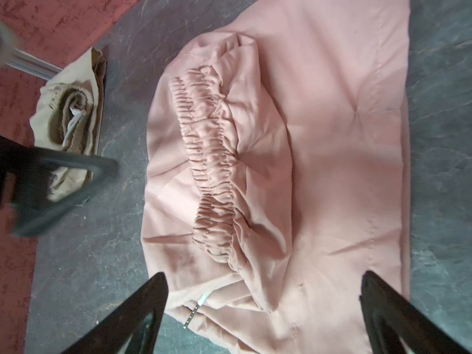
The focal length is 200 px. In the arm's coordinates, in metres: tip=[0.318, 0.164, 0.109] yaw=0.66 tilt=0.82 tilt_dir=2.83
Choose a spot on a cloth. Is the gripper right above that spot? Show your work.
Cloth: at (306, 62)
Where the gripper would land: (312, 252)
Offset right in the image ≈ 0.008 m (measured in the arm's xy plane; from this camera angle, the point appears left of the landing spot)
Offset up in the image ≈ 0.156 m
Image right, in the arm's axes = (cos(yaw), sin(yaw)) = (cos(0.66), sin(0.66)) = (0.790, 0.613)
Image up, in the arm's axes = (-sin(yaw), cos(yaw)) = (-0.613, 0.790)
Move = offset right * image right + offset up * image up = 0.008 * (0.790, 0.613) + 0.156 * (-0.613, 0.790) = (-0.089, 0.128) m
Goal = tip + move = (0.318, 0.164) + (-0.089, 0.128) = (0.229, 0.292) m
Length of the move = sqrt((-0.089)^2 + 0.128^2) = 0.156 m
Lined up (within 0.02 m)? 0.156 >= 0.02, so no
